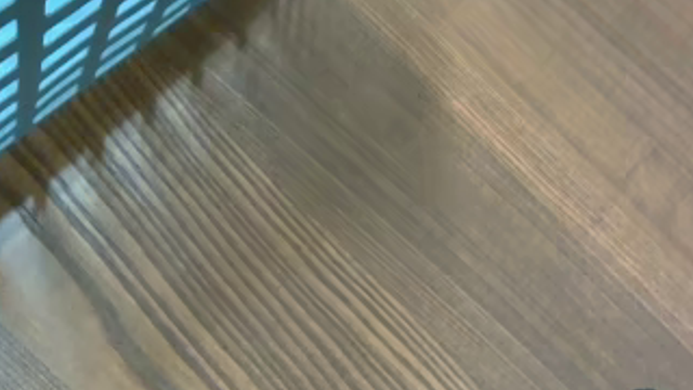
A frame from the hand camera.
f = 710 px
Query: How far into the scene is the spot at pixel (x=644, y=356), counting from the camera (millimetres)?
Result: ~444 mm
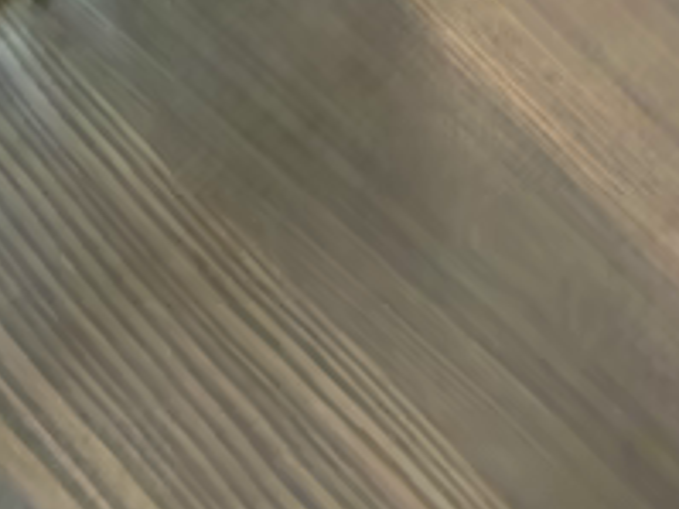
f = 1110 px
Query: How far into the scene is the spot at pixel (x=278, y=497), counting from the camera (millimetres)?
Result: ~375 mm
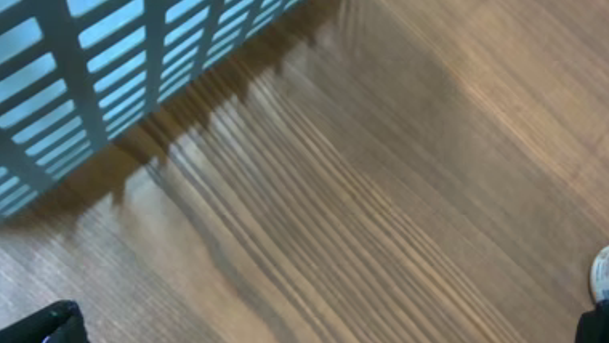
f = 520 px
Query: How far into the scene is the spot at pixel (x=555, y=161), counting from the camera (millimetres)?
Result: ~430 mm
